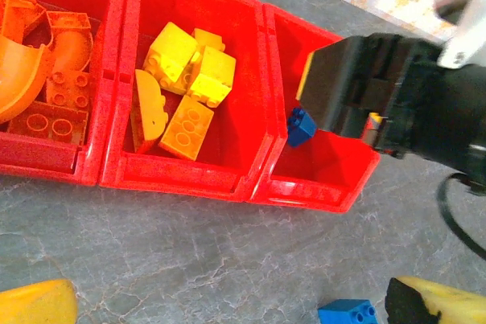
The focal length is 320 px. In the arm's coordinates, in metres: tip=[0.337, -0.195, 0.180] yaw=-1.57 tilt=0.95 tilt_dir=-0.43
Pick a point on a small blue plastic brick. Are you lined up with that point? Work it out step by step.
Small blue plastic brick: pixel (349, 321)
Spot straight below the gripper: (116, 301)
Offset right in the image ≈ 0.191 m
Offset up in the image ≈ -0.018 m
Image right, in the arm's axes = (cos(yaw), sin(yaw)) = (cos(-1.57), sin(-1.57)) = (0.001, -1.000)
Image up, in the arm's axes = (-sin(yaw), cos(yaw)) = (1.000, 0.001)
Move = offset right × image right + offset up × image up = 0.191 × (0.001, -1.000) + (-0.018) × (1.000, 0.001) = (-0.018, -0.191) m
Target = tip + move = (0.337, -0.195) + (-0.018, -0.191) = (0.319, -0.386) m
Distance to move = √((-0.018)² + (-0.191)²) = 0.192 m
Lined up (within 0.02 m)? 0.192 ≥ 0.02, so no
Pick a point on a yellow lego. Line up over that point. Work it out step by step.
Yellow lego: pixel (184, 136)
Spot straight below the gripper: (116, 301)
Offset right in the image ≈ 0.035 m
Offset up in the image ≈ 0.129 m
Image right, in the arm's axes = (cos(yaw), sin(yaw)) = (cos(-1.57), sin(-1.57)) = (0.001, -1.000)
Image up, in the arm's axes = (-sin(yaw), cos(yaw)) = (1.000, 0.001)
Move = offset right × image right + offset up × image up = 0.035 × (0.001, -1.000) + 0.129 × (1.000, 0.001) = (0.129, -0.035) m
Target = tip + move = (0.337, -0.195) + (0.129, -0.035) = (0.466, -0.230) m
Distance to move = √(0.129² + (-0.035)²) = 0.134 m
Lined up to begin with (within 0.02 m)? 0.134 ≥ 0.02, so no
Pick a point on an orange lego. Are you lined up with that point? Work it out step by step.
Orange lego: pixel (68, 88)
Spot straight below the gripper: (116, 301)
Offset right in the image ≈ -0.058 m
Offset up in the image ≈ 0.151 m
Image right, in the arm's axes = (cos(yaw), sin(yaw)) = (cos(-1.57), sin(-1.57)) = (0.001, -1.000)
Image up, in the arm's axes = (-sin(yaw), cos(yaw)) = (1.000, 0.001)
Move = offset right × image right + offset up × image up = -0.058 × (0.001, -1.000) + 0.151 × (1.000, 0.001) = (0.151, 0.058) m
Target = tip + move = (0.337, -0.195) + (0.151, 0.058) = (0.488, -0.137) m
Distance to move = √(0.151² + 0.058²) = 0.162 m
Lined up (within 0.02 m)? 0.162 ≥ 0.02, so no
